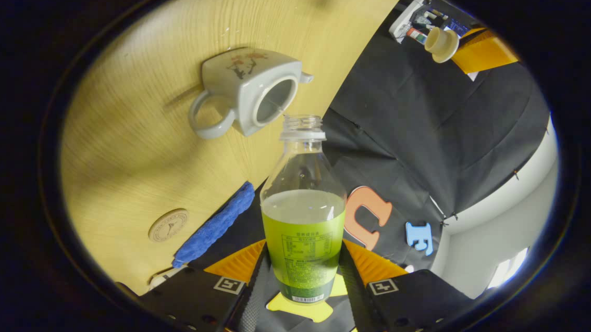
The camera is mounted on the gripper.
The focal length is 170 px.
range delta the point at column 228, row 197 minus the point at column 310, row 60: 9.7 inches
range to the point at column 256, row 195: 23.2 inches
the point at column 420, row 86 depth: 25.4 inches
Euclidean distance the point at column 310, row 60 to the point at column 429, row 232: 51.0 inches
